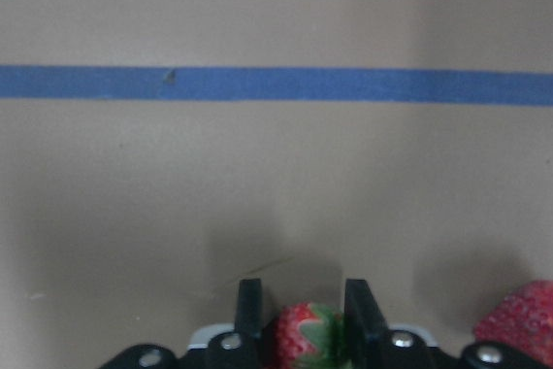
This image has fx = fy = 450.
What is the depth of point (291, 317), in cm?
14.3
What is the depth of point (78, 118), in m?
0.14
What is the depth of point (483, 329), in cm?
15.2
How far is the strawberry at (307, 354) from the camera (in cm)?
13.6
